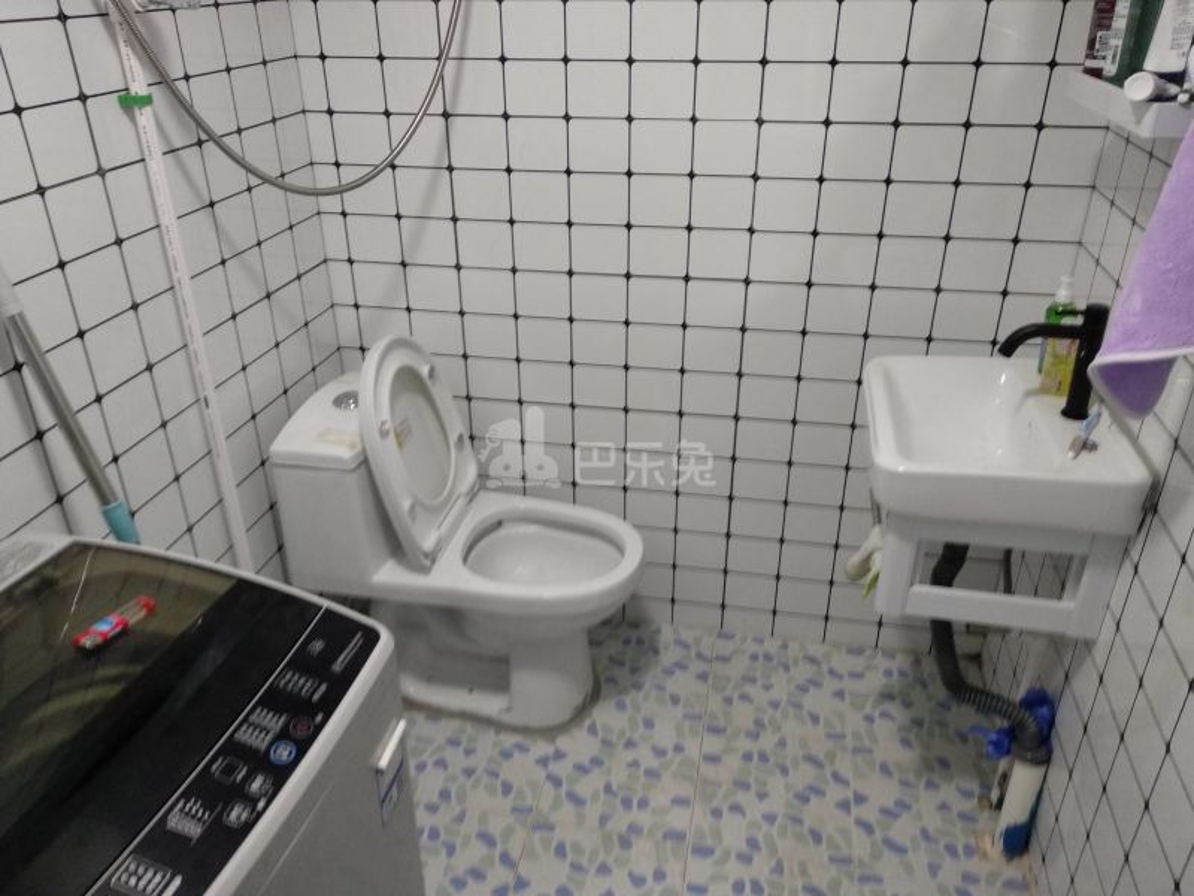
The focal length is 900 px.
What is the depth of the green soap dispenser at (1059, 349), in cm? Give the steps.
Edges: (1067, 276), (1054, 397)
Real size ≈ 19.7 cm
Size in the image = √((1067 - 1054)² + (397 - 276)²) = 122 px
Depth = focal length · real size / size in the image = 900 · 19.7 / 122 = 145.3 cm
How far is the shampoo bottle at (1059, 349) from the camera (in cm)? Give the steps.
Edges: (1066, 276), (1053, 396)
Real size ≈ 19.7 cm
Size in the image = √((1066 - 1053)² + (396 - 276)²) = 121 px
Depth = focal length · real size / size in the image = 900 · 19.7 / 121 = 146.5 cm
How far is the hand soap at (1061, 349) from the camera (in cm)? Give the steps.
Edges: (1067, 276), (1053, 396)
Real size ≈ 19.6 cm
Size in the image = √((1067 - 1053)² + (396 - 276)²) = 121 px
Depth = focal length · real size / size in the image = 900 · 19.6 / 121 = 145.8 cm
